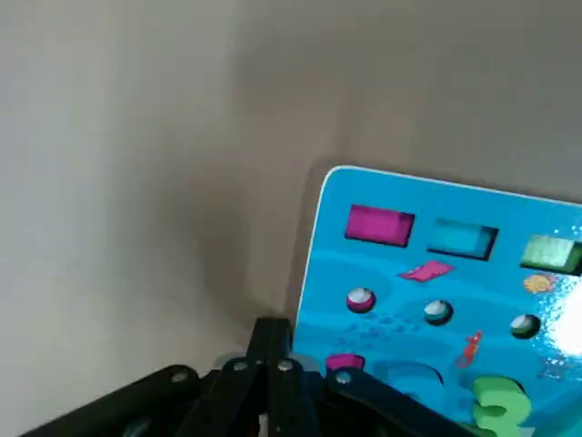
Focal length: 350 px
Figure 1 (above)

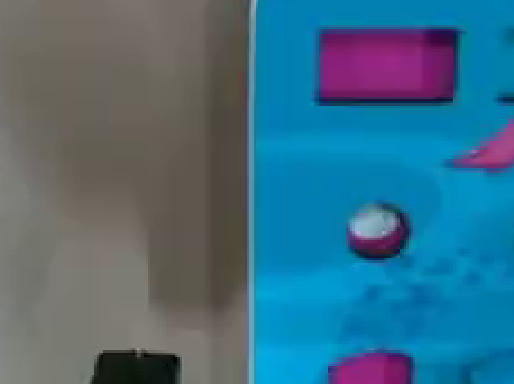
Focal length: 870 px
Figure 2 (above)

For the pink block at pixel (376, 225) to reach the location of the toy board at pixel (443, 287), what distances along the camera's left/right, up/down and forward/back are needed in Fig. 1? 28 millimeters right, 25 millimeters down, 6 millimeters forward
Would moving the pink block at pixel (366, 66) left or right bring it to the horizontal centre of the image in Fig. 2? left
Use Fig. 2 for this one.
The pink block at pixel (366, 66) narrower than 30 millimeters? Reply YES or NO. YES
